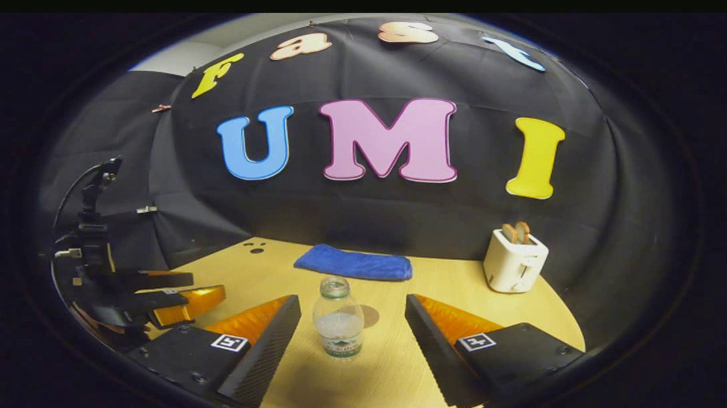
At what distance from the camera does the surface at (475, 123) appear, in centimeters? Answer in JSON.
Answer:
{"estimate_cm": 52.8}
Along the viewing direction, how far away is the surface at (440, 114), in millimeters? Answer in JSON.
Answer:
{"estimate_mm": 544}
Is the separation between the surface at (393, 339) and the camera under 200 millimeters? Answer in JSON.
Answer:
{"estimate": false}
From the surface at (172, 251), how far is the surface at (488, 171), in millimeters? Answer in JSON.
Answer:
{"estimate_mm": 1349}
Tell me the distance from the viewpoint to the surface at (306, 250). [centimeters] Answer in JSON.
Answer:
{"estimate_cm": 75.6}
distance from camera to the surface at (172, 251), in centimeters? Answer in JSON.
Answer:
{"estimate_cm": 67.5}
